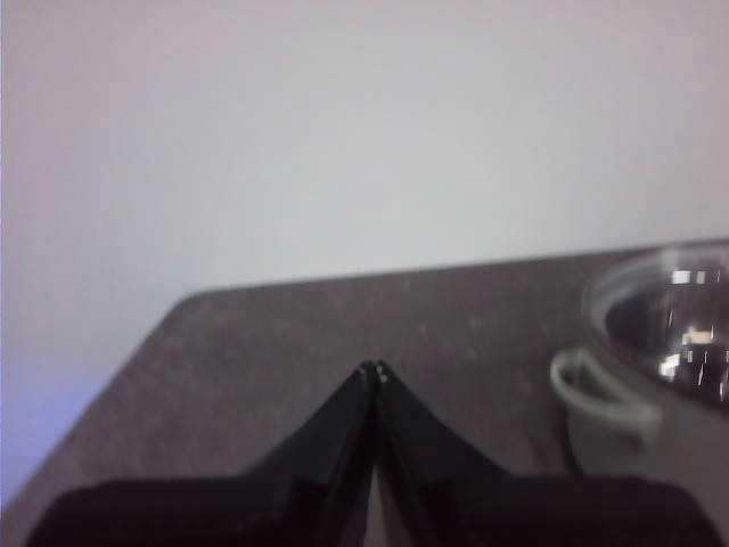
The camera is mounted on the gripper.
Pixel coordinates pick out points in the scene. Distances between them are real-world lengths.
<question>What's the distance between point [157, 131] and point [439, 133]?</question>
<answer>Approximately 40.6 centimeters.</answer>
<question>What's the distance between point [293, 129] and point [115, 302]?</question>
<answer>Approximately 39.9 centimeters.</answer>
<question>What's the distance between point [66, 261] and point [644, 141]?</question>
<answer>Approximately 89.4 centimeters.</answer>
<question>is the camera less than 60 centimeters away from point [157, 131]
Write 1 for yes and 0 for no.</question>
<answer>0</answer>
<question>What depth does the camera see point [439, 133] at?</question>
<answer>Approximately 76.2 centimeters.</answer>
